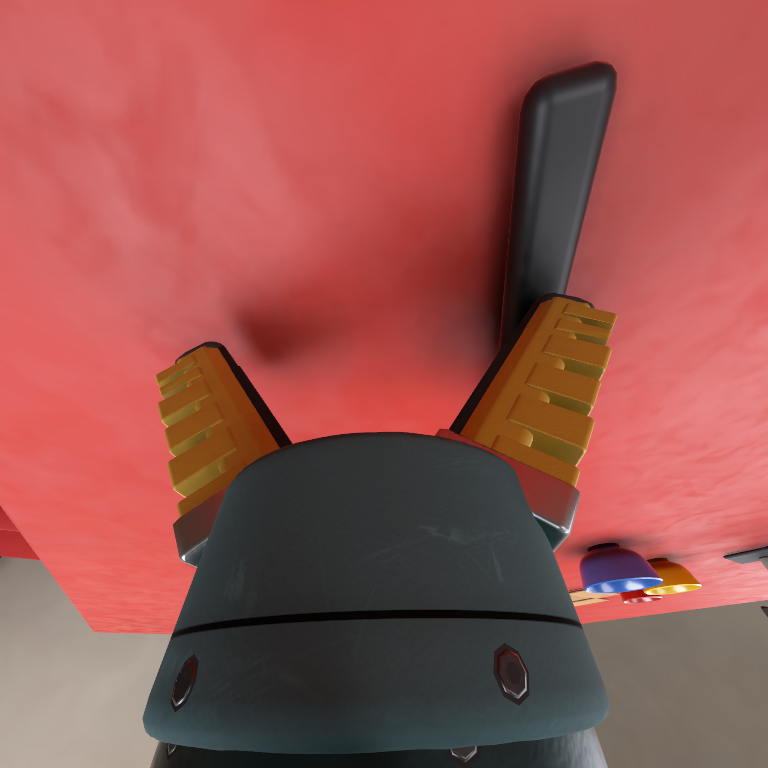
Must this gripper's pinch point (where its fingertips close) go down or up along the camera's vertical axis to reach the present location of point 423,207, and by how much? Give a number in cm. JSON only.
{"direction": "up", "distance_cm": 4.4}

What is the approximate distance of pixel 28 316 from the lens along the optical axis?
0.120 metres

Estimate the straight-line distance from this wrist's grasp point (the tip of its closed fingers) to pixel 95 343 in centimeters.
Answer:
12.7

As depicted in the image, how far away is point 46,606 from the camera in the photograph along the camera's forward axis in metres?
1.742

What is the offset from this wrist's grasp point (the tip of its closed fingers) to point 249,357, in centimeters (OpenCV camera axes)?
(-6.1, 0.1, 2.0)

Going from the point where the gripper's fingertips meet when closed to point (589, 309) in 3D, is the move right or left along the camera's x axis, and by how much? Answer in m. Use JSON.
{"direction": "right", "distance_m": 0.065}

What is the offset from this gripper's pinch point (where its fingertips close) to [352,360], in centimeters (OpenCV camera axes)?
(-1.3, 0.2, 2.3)

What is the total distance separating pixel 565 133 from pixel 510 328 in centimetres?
6.0

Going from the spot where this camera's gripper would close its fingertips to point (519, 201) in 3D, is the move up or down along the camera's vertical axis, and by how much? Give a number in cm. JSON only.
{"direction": "up", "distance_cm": 4.1}

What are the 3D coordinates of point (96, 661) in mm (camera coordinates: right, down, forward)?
(-1691, 1633, 1715)

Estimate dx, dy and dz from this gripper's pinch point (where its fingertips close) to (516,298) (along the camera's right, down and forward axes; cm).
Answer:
(5.1, -1.8, -1.1)

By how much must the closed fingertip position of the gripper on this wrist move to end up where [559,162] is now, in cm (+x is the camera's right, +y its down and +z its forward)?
(4.9, -4.5, -4.0)

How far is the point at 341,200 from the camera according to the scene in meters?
0.093

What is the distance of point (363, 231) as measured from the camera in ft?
0.327

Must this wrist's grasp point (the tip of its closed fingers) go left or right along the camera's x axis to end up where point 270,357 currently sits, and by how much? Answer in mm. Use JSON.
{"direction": "left", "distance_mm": 51}

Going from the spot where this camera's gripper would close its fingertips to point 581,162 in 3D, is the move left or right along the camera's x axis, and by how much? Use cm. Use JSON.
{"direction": "right", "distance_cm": 5.5}

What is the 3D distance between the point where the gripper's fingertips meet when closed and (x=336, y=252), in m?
0.039

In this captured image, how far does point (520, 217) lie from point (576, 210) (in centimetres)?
1.5

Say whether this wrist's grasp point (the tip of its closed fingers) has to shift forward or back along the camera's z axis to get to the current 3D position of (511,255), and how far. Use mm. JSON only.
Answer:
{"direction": "back", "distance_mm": 19}
